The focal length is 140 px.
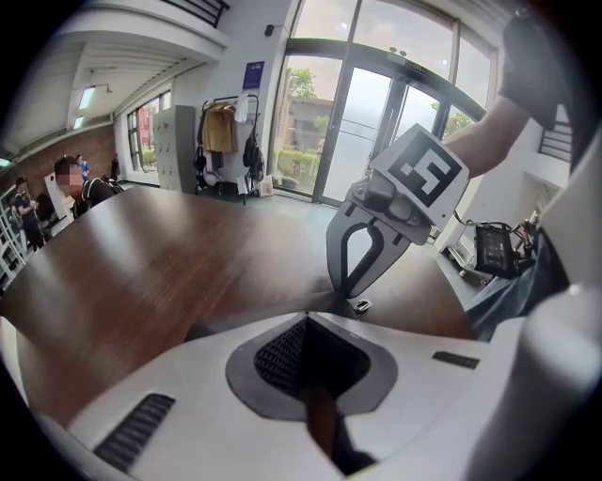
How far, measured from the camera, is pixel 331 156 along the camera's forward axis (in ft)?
6.630

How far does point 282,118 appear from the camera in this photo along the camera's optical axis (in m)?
1.857

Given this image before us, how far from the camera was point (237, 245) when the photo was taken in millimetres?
238

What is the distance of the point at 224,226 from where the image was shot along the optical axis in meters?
0.274

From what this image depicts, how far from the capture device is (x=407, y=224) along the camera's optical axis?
13.5 cm

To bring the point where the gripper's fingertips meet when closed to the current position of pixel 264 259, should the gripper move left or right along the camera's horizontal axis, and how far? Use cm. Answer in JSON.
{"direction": "left", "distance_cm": 7.2}

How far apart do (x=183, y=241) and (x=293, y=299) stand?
222 mm

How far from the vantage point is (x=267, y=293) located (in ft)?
0.582

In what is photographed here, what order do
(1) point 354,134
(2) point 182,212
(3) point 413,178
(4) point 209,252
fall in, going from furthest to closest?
(1) point 354,134
(2) point 182,212
(4) point 209,252
(3) point 413,178

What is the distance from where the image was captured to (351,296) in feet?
0.527

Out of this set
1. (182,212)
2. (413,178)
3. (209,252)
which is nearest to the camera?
(413,178)

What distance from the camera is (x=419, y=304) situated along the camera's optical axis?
20.1cm

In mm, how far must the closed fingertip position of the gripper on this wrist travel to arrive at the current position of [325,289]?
95

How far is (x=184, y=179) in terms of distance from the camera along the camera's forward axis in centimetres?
209.8

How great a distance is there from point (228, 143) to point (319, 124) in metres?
1.447

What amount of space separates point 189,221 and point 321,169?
7.521ft

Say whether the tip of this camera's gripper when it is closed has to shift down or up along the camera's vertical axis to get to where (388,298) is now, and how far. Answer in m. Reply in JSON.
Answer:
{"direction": "down", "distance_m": 0.041}

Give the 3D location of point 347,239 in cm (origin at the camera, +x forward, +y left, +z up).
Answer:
(16.4, -5.1, 0.3)

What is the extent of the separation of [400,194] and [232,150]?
2.615 m

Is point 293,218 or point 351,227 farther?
point 293,218

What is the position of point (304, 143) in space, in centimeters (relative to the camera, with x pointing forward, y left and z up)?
(203.5, -0.4, 160.3)

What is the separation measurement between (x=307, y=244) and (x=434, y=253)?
3.001 metres

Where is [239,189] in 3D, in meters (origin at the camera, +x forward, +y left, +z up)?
(1.903, 0.944, 0.770)

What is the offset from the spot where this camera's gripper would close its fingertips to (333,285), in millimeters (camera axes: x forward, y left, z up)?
(64, -29, -2)

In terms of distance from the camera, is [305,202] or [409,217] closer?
[409,217]

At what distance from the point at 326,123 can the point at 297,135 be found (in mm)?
501

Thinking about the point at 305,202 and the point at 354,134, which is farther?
the point at 305,202
